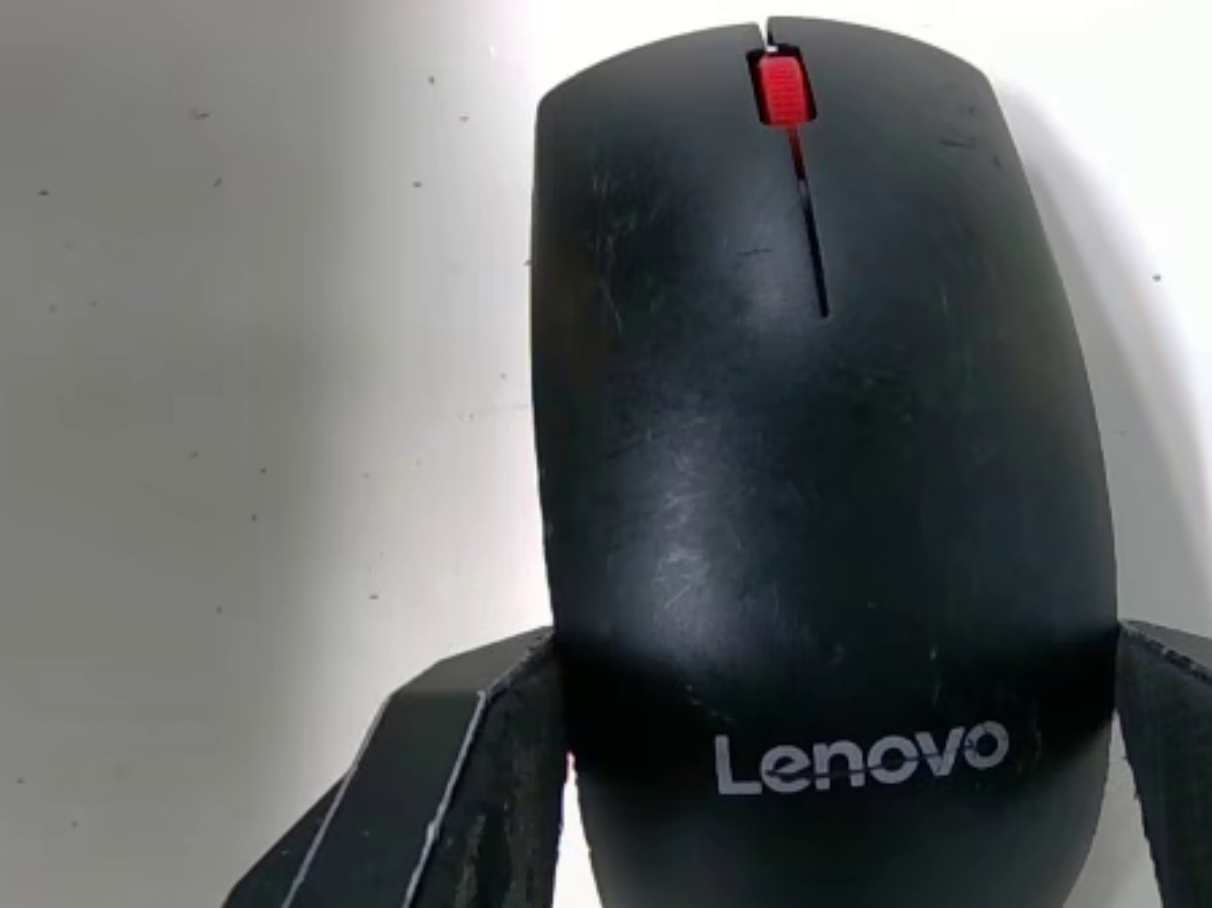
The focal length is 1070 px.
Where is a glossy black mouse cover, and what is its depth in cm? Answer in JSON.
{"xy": [831, 565], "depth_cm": 8.8}
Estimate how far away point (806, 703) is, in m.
0.086
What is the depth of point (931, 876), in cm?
8.8
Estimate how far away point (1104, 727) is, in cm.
9.9
